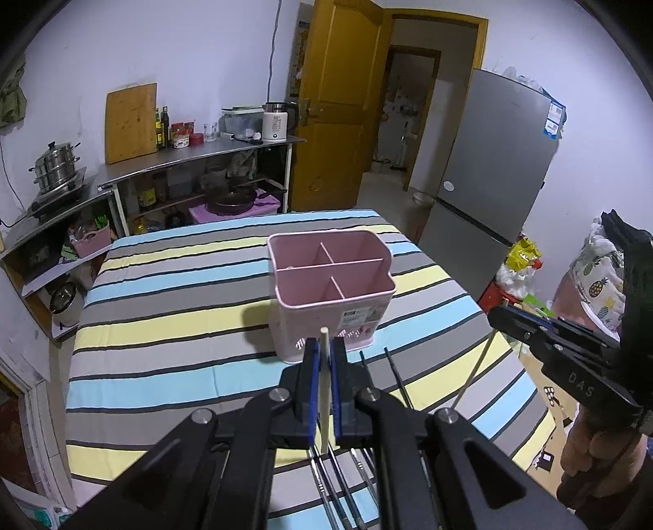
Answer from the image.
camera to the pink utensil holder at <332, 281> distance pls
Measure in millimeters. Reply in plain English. About 303 mm from the camera.
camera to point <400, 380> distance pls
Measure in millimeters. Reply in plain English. About 319 mm from the camera.
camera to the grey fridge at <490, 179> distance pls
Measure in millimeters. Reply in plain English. About 924 mm from the camera.
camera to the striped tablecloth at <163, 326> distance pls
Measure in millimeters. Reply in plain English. About 324 mm from the camera.
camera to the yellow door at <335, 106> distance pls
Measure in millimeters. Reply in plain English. About 1454 mm from the camera.
